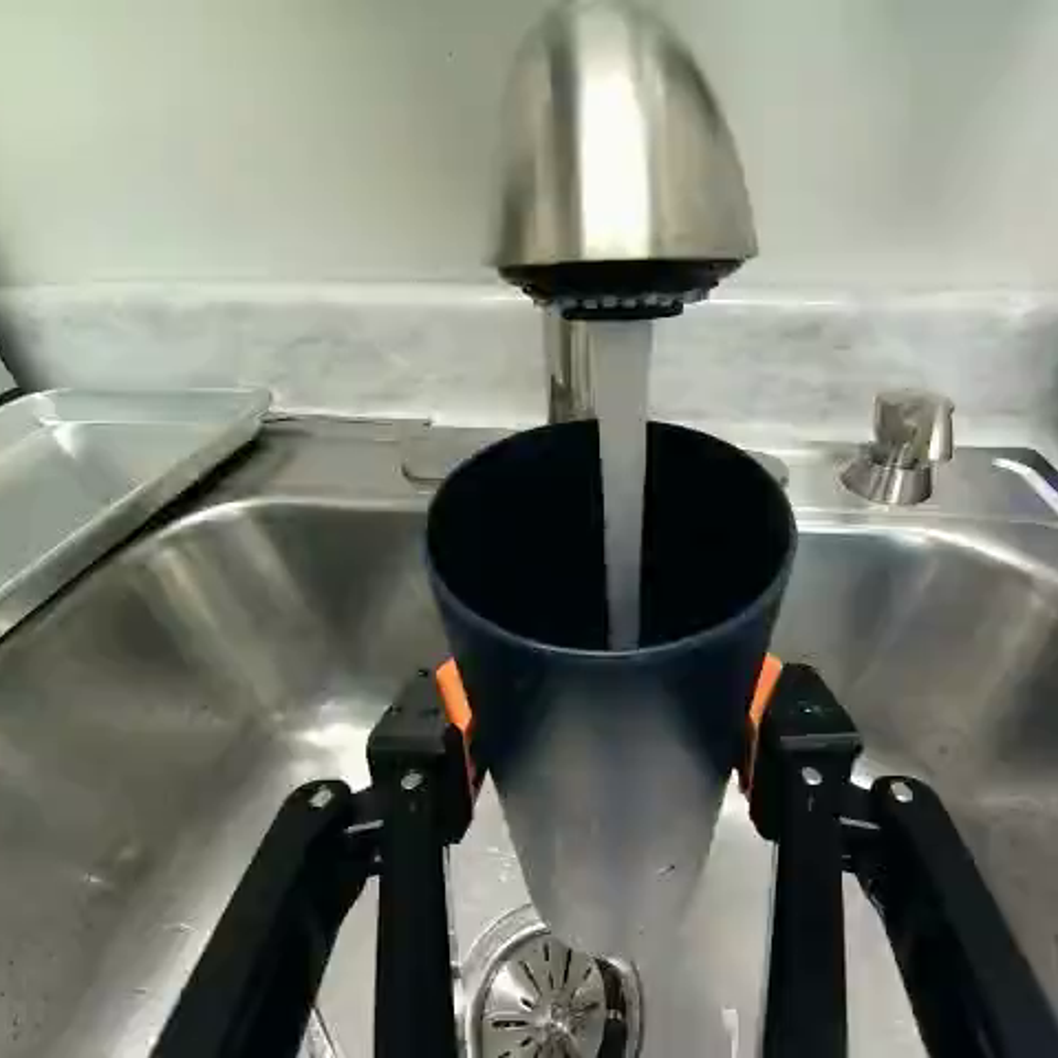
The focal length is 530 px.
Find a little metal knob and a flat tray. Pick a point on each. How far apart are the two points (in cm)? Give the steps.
Little metal knob: pixel (900, 452), depth ≈ 30.8 cm
Flat tray: pixel (45, 516), depth ≈ 32.9 cm
Gap in the image plane ≈ 53.3 cm
Depth gap = 32.9 − 30.8 = 2.1 cm
Distance = √(gap in the image plane² + depth gap²) = √(53.3² + 2.1²) = 53.3 cm
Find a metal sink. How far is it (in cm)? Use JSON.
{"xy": [124, 772], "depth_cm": 29.3}
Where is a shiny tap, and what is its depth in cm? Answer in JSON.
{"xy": [631, 155], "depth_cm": 8.7}
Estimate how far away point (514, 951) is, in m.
0.330
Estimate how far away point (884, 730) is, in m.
0.356
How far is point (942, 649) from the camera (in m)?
0.312
